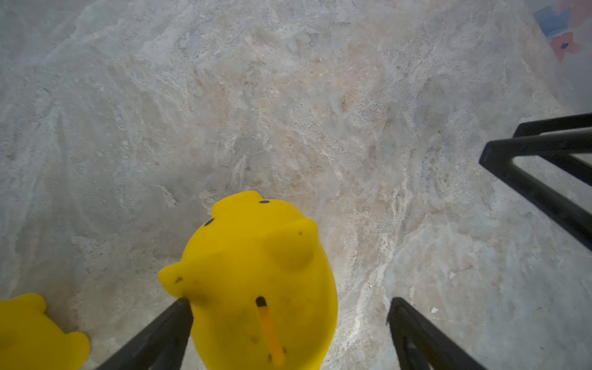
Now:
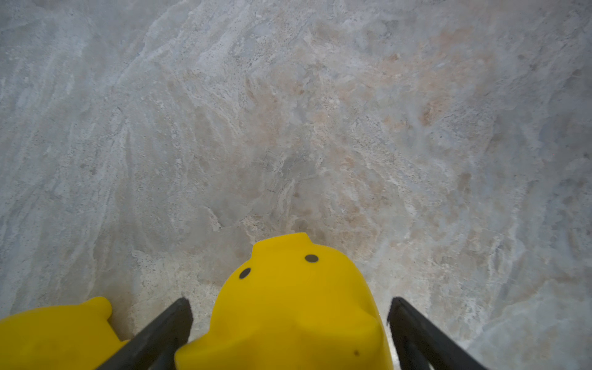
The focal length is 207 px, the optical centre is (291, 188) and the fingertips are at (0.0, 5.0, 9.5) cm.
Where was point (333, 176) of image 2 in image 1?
[278, 151]
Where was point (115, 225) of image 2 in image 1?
[46, 213]
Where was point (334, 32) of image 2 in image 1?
[270, 37]
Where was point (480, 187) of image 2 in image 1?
[382, 155]
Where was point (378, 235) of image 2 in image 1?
[316, 195]
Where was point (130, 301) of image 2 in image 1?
[72, 291]
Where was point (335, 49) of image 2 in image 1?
[272, 50]
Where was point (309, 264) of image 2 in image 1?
[263, 204]
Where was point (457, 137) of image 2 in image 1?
[365, 120]
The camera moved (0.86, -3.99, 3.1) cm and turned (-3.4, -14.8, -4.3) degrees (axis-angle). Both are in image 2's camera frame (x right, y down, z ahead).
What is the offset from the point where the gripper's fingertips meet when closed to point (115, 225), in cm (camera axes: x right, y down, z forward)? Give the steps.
Same point in image 1: (46, 213)
Lens distortion: small
Corrected for the turn = (46, 213) rotated by (3.4, 14.8, 4.3) degrees = (146, 184)
Shift in y = 184 − 225 = -41 px
Pixels from centre = 184 − 188 = -4 px
Depth = (focal length × move down − pixels from centre × move ahead) ÷ shift = (207 × (-3.99) − (-4) × 3.1) ÷ (-41) = (-825.93 − (-12.4)) ÷ (-41) = -813.53 ÷ (-41) = 19.8 cm
Right of the camera ≈ -16.9 cm
Down from the camera ≈ 3.3 cm
From the fingertips = (right, down, depth) − fingertips = (-16.9, 3.3, 19.8) − (0.0, 5.0, 9.5) = (-16.9, -1.7, 10.3) cm
If I closed now, would that point be between the fingertips? no
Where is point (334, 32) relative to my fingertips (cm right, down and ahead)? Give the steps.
Same point in image 1: (270, 37)
Lens distortion: small, but non-square pixels can throw off triangulation
Depth ≈ 20.8 cm
Right of the camera ≈ 4.3 cm
Down from the camera ≈ -14.7 cm
From the fingertips = (right, down, depth) − fingertips = (4.3, -14.7, 20.8) − (0.0, 5.0, 9.5) = (4.3, -19.7, 11.3) cm
If I closed now, would that point be between the fingertips? no
